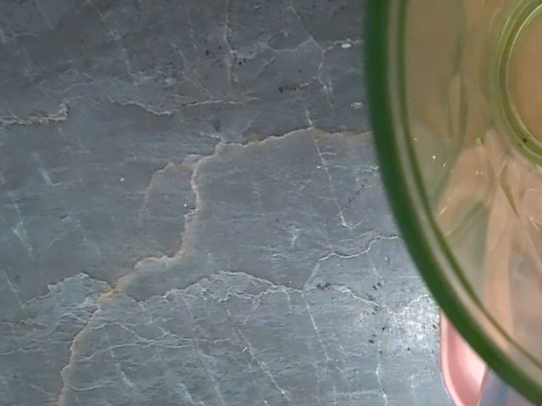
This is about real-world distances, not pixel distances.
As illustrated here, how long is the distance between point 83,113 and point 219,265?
0.070m

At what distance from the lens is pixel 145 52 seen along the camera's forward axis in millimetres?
223

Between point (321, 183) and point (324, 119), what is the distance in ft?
0.072

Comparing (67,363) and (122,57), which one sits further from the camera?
(67,363)

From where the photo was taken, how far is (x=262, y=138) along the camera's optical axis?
0.213 meters

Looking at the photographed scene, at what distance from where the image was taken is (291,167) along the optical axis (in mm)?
211

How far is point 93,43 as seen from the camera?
230 millimetres

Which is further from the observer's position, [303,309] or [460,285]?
[303,309]

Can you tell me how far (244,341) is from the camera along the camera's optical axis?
0.234m

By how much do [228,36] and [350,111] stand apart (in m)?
0.048

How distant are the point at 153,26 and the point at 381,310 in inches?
4.94

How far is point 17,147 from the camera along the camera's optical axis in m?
0.251

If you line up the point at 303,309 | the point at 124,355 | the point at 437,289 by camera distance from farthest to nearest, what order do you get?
1. the point at 124,355
2. the point at 303,309
3. the point at 437,289

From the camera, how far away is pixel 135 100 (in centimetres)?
22.8

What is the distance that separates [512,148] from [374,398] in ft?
0.377

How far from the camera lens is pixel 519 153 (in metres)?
0.172

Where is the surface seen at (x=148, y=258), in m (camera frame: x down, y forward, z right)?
(0.023, 0.242, -0.045)

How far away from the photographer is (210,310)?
0.777 feet

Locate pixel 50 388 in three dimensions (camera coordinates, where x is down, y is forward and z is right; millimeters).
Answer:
(80, 275, -92)

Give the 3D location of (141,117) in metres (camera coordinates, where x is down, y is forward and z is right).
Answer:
(-0.028, 0.229, -0.042)

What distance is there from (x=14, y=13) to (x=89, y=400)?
14.8cm

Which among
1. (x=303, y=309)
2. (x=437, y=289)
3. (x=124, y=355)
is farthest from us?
(x=124, y=355)

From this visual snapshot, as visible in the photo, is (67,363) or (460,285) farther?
(67,363)
